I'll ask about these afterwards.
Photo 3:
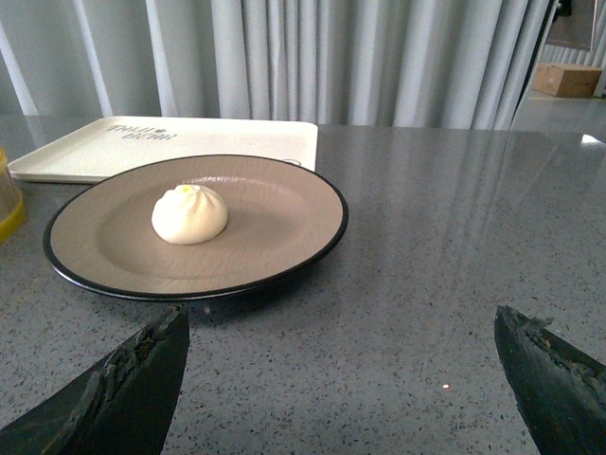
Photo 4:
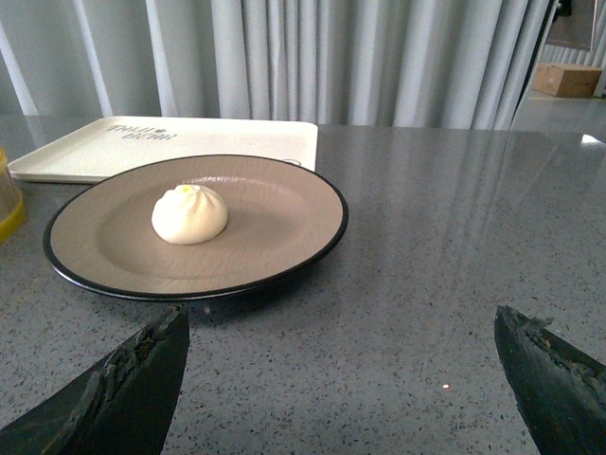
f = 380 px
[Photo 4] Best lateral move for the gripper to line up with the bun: left.
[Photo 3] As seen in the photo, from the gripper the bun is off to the left.
